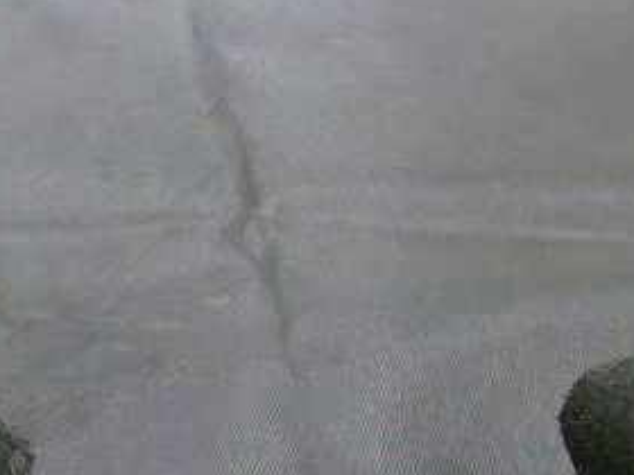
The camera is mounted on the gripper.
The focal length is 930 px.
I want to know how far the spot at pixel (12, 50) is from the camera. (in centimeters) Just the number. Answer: 18.4
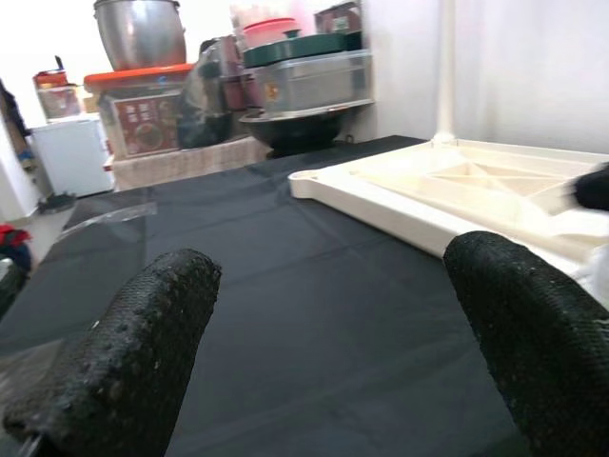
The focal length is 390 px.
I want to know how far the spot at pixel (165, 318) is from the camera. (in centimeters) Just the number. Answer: 7.2
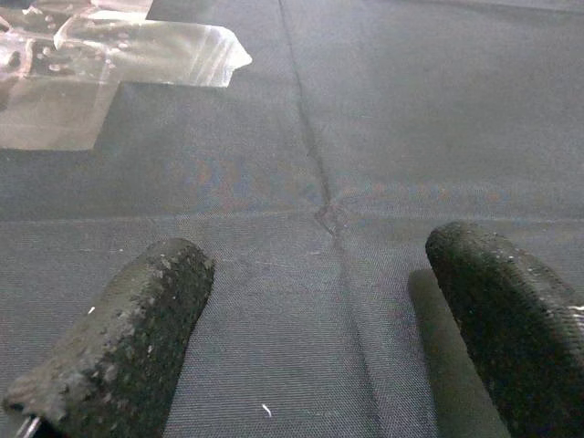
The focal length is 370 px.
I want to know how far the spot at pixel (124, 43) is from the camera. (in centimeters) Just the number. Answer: 18.7
